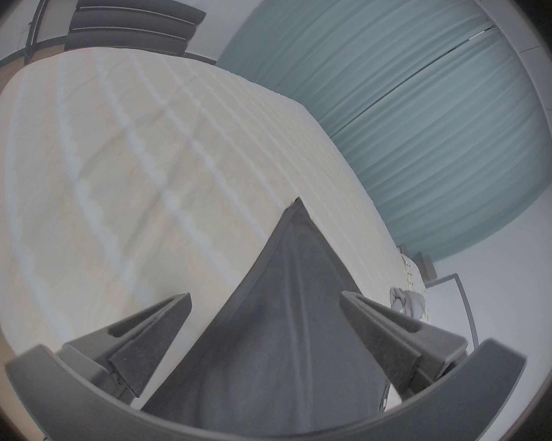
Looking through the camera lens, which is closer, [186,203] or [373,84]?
[186,203]

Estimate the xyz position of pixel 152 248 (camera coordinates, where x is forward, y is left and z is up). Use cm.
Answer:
(12.2, 11.0, -2.5)

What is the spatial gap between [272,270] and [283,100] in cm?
88.5

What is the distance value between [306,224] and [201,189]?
18.4cm

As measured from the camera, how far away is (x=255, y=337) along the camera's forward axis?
14.8 cm

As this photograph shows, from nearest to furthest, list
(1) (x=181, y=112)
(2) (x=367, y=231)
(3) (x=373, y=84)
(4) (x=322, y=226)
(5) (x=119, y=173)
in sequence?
1. (5) (x=119, y=173)
2. (1) (x=181, y=112)
3. (4) (x=322, y=226)
4. (2) (x=367, y=231)
5. (3) (x=373, y=84)

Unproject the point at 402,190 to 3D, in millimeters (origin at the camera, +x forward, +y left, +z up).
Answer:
(1251, -1149, 265)

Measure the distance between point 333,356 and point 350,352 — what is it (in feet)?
0.21

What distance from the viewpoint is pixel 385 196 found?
1.35 metres

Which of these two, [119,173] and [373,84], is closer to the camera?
[119,173]

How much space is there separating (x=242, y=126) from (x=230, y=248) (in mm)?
270

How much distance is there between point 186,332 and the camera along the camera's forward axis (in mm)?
111

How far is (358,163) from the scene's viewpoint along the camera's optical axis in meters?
1.33

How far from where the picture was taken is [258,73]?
1.32 meters

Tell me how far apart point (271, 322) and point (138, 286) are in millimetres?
140

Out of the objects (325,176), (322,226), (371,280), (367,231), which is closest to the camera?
(322,226)

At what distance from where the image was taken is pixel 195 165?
0.19 m

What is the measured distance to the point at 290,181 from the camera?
343 millimetres

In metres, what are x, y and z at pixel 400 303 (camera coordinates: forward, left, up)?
(0.505, -0.488, -0.323)

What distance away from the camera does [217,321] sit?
0.13 m

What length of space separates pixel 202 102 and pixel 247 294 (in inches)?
13.57

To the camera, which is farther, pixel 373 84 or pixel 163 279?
pixel 373 84

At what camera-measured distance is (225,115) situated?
11.42 inches
